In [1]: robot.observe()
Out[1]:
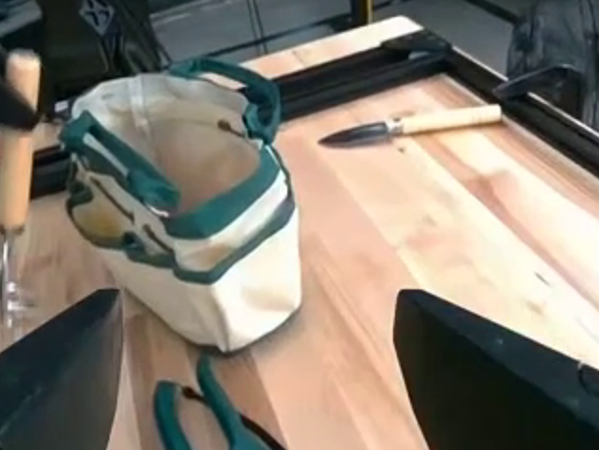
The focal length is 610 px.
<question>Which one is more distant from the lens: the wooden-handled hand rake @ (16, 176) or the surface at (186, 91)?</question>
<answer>the surface at (186, 91)</answer>
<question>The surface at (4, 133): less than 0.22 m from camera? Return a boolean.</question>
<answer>false</answer>
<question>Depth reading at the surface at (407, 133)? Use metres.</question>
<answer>0.629 m</answer>
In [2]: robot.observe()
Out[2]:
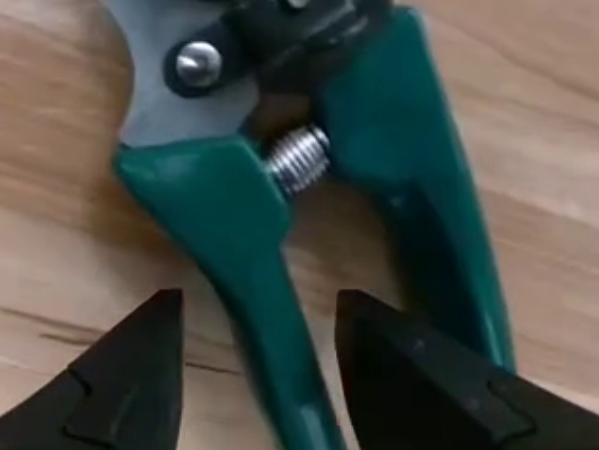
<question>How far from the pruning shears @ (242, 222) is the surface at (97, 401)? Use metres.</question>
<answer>0.041 m</answer>
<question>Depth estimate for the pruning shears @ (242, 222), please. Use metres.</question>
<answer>0.097 m</answer>
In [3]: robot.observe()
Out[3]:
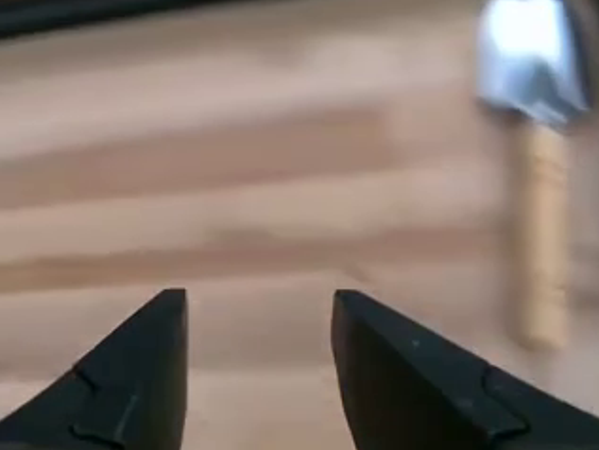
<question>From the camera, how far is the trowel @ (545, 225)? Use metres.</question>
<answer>0.276 m</answer>
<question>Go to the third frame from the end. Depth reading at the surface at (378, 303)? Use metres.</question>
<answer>0.460 m</answer>
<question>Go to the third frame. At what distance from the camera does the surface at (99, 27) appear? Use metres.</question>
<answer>0.317 m</answer>
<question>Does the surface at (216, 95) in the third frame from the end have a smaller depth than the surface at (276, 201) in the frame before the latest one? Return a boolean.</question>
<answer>false</answer>
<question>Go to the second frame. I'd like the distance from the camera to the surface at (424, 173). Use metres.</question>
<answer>0.101 m</answer>
